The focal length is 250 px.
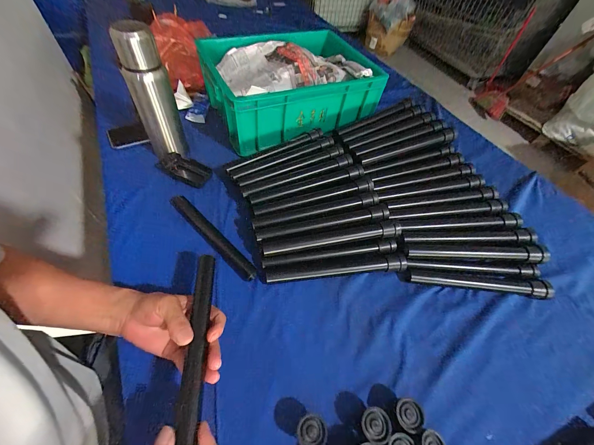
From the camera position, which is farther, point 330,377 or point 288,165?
point 288,165

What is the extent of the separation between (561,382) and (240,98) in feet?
2.279

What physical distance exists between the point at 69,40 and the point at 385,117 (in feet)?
3.891

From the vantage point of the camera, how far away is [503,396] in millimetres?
359

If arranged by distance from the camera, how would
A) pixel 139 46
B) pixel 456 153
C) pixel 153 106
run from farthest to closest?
pixel 456 153 → pixel 153 106 → pixel 139 46

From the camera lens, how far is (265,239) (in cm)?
43.2

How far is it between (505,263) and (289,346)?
411 millimetres

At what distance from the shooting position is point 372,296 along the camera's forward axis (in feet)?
1.398

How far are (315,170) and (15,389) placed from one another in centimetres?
49.2

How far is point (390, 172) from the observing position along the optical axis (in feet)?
1.799

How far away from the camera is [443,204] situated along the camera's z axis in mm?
509

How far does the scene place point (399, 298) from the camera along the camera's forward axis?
1.402ft

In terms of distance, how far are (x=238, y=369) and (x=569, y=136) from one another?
2.389 m

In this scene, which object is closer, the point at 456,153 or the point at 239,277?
the point at 239,277

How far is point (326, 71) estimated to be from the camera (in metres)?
0.611

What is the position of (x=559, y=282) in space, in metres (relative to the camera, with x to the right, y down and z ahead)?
(0.487, 0.111, 0.468)

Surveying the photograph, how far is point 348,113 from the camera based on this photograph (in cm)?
65.7

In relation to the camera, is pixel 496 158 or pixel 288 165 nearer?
pixel 288 165

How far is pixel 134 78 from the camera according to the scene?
0.428m

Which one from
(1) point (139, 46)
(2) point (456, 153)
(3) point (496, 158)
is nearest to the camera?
(1) point (139, 46)

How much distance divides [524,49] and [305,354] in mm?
2851

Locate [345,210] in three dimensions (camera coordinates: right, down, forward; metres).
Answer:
(0.090, -0.022, 0.475)

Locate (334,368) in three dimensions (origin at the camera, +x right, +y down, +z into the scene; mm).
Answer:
(53, 208, 360)
